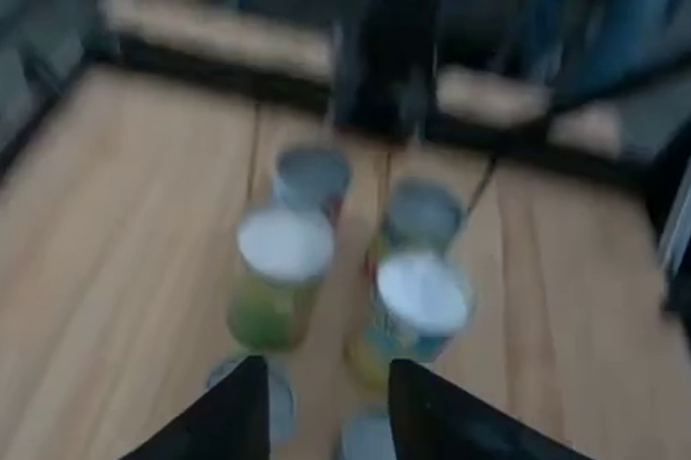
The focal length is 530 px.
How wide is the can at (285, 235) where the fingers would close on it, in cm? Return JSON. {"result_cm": 5.4}
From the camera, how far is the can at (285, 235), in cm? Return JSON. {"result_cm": 35.6}
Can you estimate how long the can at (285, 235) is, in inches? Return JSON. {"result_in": 4.2}
